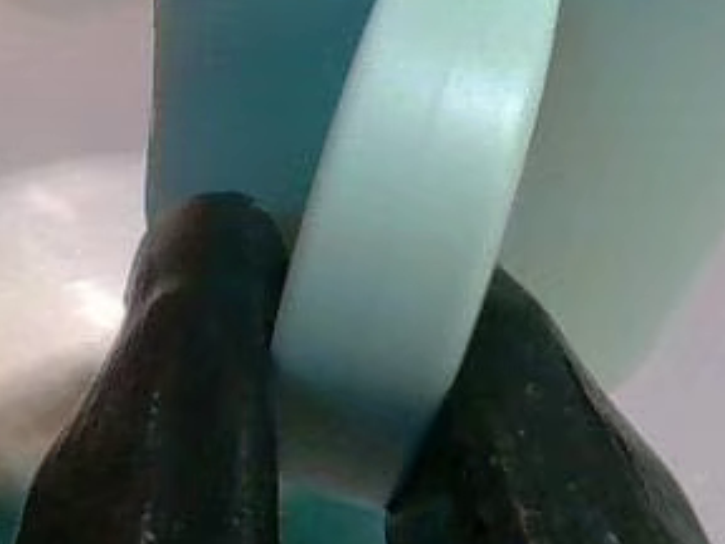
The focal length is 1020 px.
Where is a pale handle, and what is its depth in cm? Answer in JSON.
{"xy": [545, 13], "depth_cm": 7.4}
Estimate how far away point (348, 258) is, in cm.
6.7
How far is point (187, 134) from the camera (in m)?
0.125
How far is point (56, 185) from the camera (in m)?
0.343
